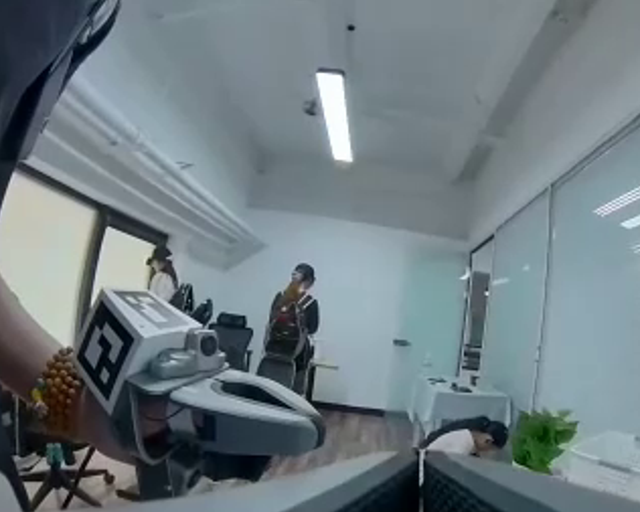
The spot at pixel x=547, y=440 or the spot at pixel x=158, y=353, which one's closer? The spot at pixel x=158, y=353
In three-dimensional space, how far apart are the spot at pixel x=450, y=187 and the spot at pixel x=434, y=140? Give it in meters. 0.94 m
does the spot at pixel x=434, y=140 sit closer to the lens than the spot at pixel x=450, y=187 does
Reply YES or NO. YES
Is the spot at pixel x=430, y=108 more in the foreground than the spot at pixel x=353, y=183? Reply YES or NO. YES
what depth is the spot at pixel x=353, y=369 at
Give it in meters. 3.76 m
